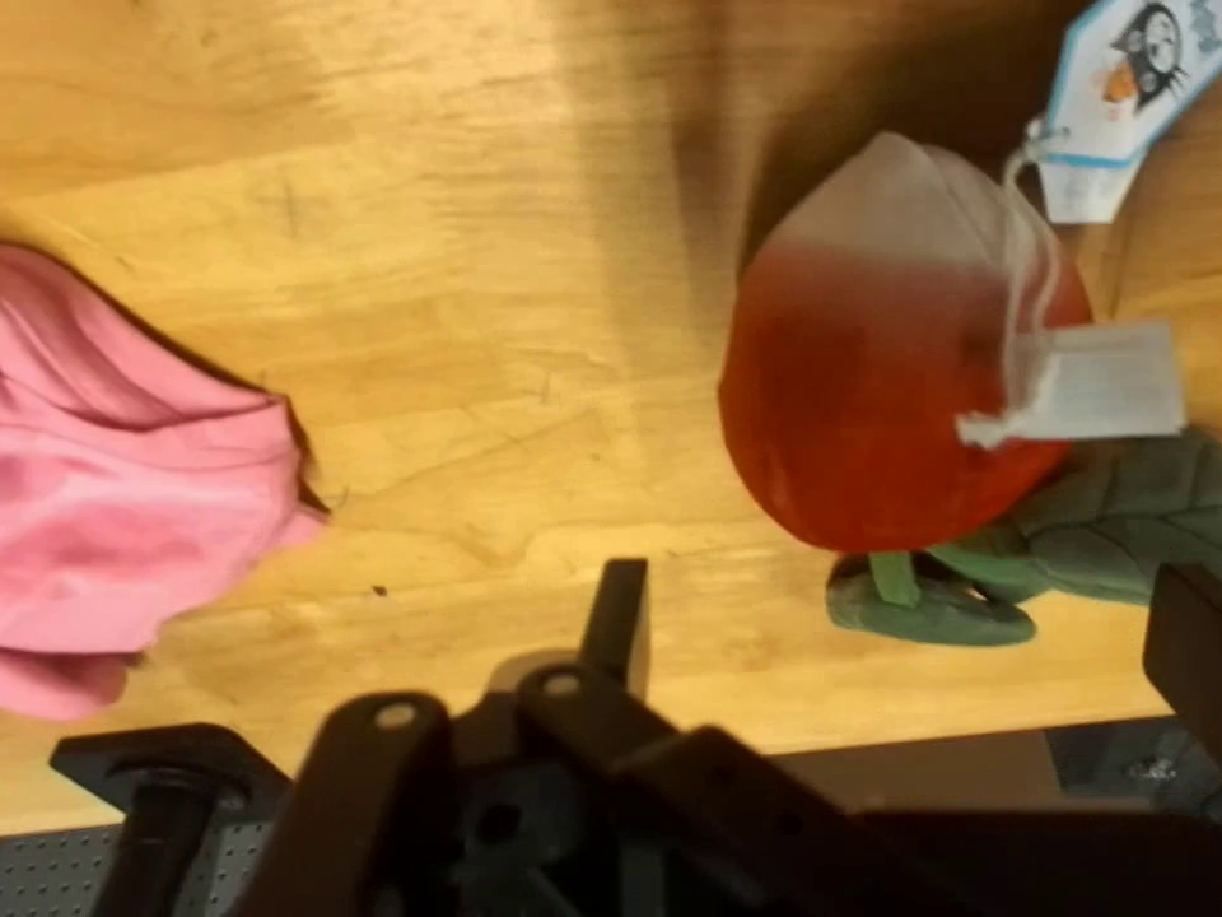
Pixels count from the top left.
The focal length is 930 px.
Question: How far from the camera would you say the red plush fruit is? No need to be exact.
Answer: Approx. 170 mm

